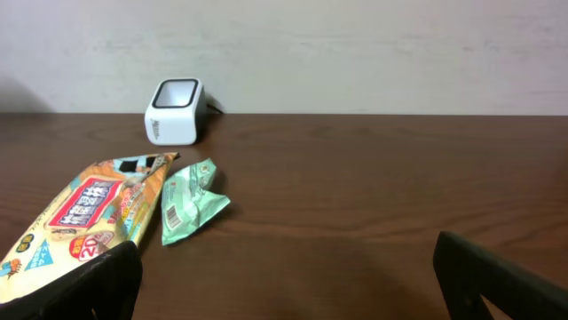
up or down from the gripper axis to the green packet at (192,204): down
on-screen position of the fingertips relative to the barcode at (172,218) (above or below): below
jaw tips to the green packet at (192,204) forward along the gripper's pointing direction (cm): 19.1
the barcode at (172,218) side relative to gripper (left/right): left
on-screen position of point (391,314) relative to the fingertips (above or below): below
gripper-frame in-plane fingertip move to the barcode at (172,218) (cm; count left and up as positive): [11.9, -11.6]
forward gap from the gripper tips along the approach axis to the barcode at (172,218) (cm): 18.4
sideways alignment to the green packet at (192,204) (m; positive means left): 0.098
